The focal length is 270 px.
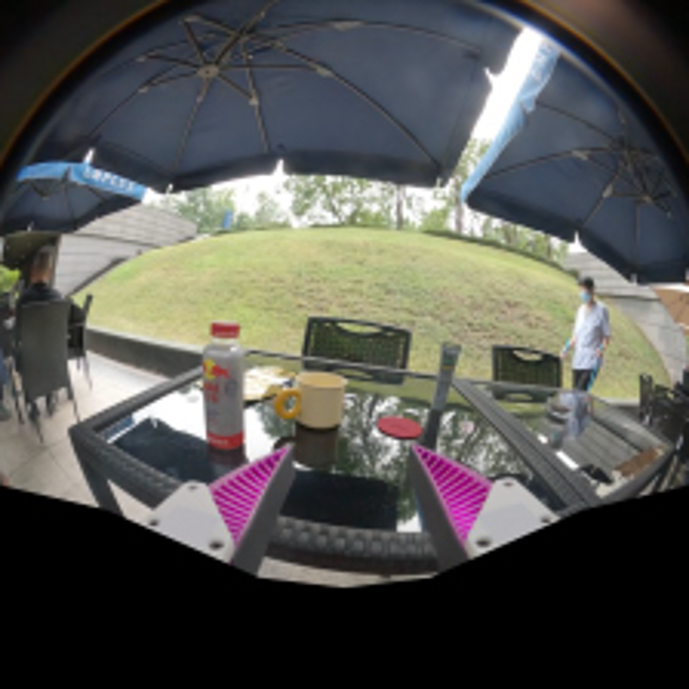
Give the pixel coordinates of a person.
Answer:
(589, 333)

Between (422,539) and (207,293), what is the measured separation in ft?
13.607

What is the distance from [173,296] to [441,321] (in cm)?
402.6

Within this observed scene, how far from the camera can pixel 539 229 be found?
163.1 cm

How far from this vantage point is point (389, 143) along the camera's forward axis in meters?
1.433

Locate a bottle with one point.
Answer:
[223, 386]

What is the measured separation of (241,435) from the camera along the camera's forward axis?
13.86 inches

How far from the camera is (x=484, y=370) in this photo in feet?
9.946

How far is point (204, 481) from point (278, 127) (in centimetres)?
203.6

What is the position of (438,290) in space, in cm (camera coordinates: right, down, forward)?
(140.2, -80.0, 383.3)

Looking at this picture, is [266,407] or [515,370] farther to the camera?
[515,370]

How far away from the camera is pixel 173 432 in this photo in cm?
34.2

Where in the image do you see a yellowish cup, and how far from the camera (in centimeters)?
[318, 401], 43.9 centimeters

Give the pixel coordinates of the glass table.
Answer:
[155,447]

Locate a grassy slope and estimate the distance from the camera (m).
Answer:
[339,278], 3.901 m

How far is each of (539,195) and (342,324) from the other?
1.898 m

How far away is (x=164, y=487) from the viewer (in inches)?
8.37

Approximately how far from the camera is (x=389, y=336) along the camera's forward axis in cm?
119.0

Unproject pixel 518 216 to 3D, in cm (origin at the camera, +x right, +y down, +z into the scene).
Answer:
(139.3, -102.1, 164.2)

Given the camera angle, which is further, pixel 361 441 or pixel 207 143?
pixel 207 143

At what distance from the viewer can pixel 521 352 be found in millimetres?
1106
